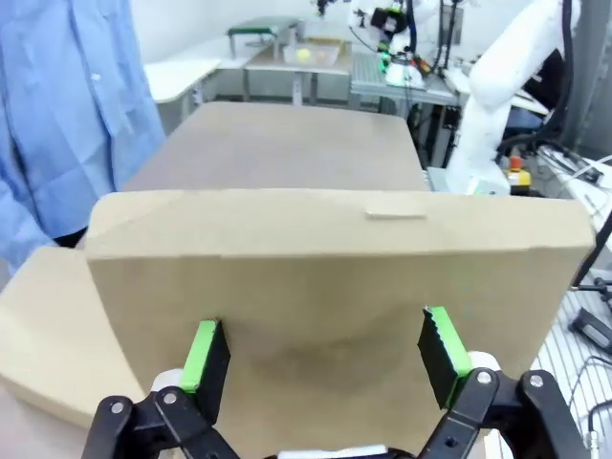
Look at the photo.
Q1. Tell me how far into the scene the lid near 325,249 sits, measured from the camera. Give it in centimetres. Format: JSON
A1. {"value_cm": 12.3}

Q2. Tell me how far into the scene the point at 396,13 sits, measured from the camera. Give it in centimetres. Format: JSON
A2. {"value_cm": 71.7}

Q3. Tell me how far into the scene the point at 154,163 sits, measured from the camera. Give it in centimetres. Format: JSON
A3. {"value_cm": 68.0}

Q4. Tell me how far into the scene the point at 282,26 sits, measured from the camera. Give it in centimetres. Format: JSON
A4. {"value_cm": 169.8}

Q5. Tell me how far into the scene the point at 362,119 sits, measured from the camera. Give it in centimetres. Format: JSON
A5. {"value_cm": 89.3}

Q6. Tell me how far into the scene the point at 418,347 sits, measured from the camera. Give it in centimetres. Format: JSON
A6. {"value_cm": 14.3}

